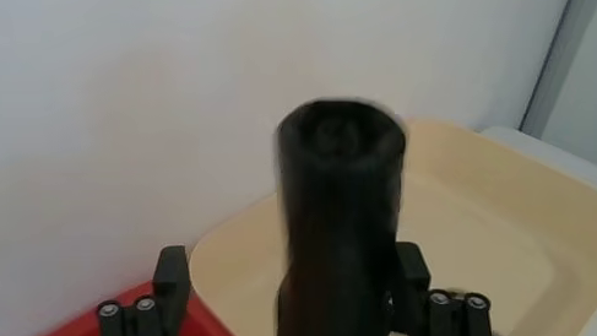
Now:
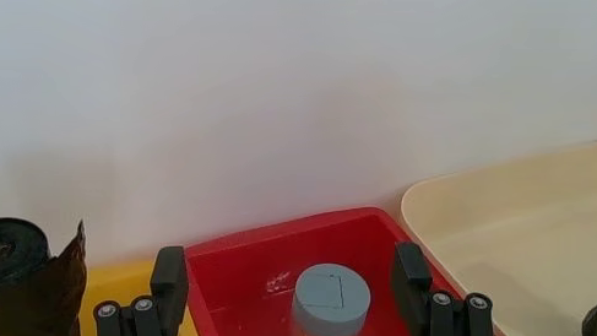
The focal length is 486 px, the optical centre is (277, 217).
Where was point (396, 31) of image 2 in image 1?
[109, 97]
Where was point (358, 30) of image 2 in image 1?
[57, 109]
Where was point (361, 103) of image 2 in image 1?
[100, 180]
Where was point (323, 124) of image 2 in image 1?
[60, 215]
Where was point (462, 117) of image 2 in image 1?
[231, 155]
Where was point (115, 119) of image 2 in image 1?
out of view
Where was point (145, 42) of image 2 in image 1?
out of view
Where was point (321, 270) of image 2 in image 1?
out of view
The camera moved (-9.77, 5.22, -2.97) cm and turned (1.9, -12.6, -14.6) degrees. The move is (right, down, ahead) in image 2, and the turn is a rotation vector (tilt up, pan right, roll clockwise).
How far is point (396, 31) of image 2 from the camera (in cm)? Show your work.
Match in image 1: (109, 97)
Lens distortion: small
With the camera's turn undone = (109, 97) rotated by (-1.9, 12.6, 14.6) degrees = (253, 95)
Shift in x = 253 - 396 = -143 px
Pixels from centre = 253 - 277 = -24 px
Depth = (focal length * move right - pixels from centre * move ahead) / shift = (486 * (-9.77) - (-24) * (-2.97)) / (-143) = (-4748.22 - 71.28) / (-143) = -4819.5 / (-143) = 33.7 cm
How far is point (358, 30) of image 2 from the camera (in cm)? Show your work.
Match in image 1: (57, 109)
Lens distortion: small
With the camera's turn undone = (57, 109) rotated by (-1.9, 12.6, 14.6) degrees = (205, 97)
Shift in x = 205 - 358 = -153 px
Pixels from centre = 205 - 277 = -72 px
Depth = (focal length * move right - pixels from centre * move ahead) / shift = (486 * (-9.77) - (-72) * (-2.97)) / (-153) = (-4748.22 - 213.84) / (-153) = -4962.06 / (-153) = 32.4 cm
